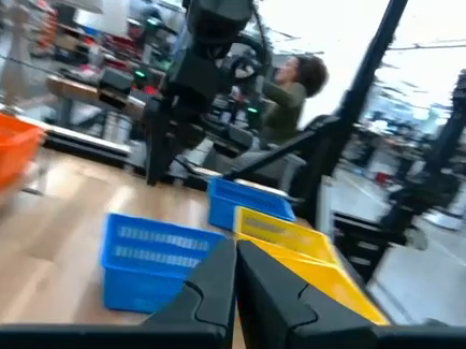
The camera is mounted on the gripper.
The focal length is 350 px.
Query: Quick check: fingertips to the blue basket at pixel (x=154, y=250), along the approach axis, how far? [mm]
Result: Approximately 296 millimetres.
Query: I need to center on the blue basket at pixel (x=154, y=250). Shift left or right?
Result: Left.
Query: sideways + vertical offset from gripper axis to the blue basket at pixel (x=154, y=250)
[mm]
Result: 82 millimetres left, 161 millimetres down.
